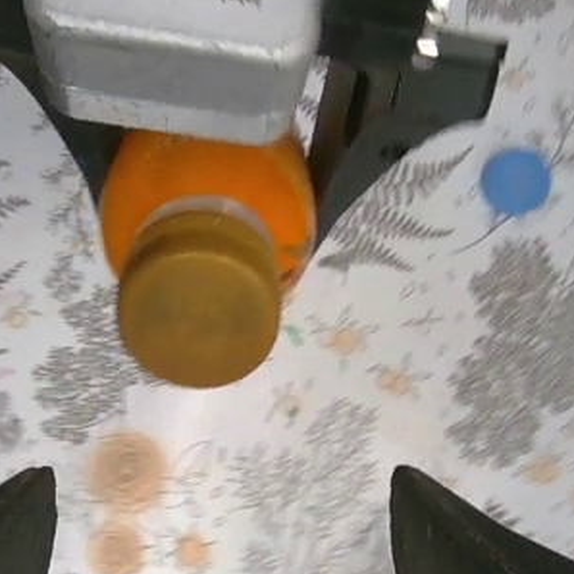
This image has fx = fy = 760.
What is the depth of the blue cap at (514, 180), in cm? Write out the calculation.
Real size ≈ 3.5 cm
Edge pixels: (480, 186), (549, 174)
Size in pixels = √((549 − 480)² + (186 − 174)²) = 70 px
Distance from the camera = focal length × real size / size in pixels = 760 × 3.5 / 70 = 38.0 cm
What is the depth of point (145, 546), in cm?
38.3
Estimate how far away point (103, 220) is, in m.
0.210
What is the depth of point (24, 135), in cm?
35.5
